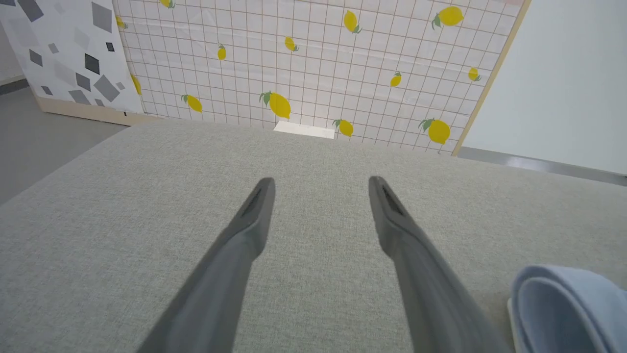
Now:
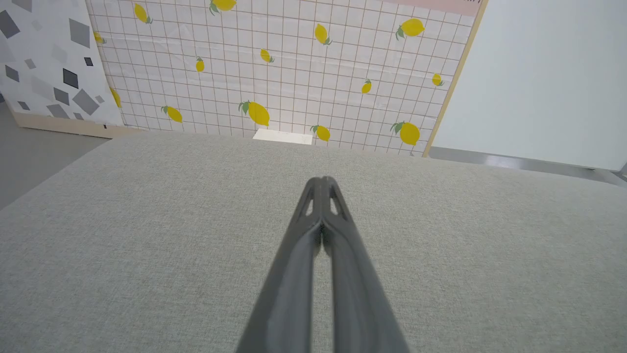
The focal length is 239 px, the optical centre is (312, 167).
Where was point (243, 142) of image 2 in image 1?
[269, 134]
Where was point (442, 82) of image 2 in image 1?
[478, 77]
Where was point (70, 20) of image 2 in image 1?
[93, 4]
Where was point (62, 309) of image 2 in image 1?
[66, 327]
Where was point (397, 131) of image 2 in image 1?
[425, 128]
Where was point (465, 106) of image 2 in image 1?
[500, 104]
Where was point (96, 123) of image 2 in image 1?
[117, 110]
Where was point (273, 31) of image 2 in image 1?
[299, 17]
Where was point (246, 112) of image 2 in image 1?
[266, 103]
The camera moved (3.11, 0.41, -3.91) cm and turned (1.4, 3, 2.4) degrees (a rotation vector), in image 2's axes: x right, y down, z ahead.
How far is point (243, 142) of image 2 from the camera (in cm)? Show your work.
Match in image 1: (269, 134)
Lens distortion: small
With the camera's turn undone = (269, 134) rotated by (-1.4, -3, -2.4) degrees = (255, 142)
Parallax in x = 255 − 243 = 12 px
Pixels from centre = 255 − 312 = -57 px
Depth = (focal length × move right − pixels from centre × move ahead) ÷ parallax = (239 × 3.11 − (-57) × (-3.91)) ÷ 12 = (743.29 − 222.87) ÷ 12 = 520.42 ÷ 12 = 43.4 cm
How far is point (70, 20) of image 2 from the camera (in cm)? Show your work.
Match in image 1: (93, 4)
Lens distortion: too large to triangulate
Depth ≈ 78.3 cm
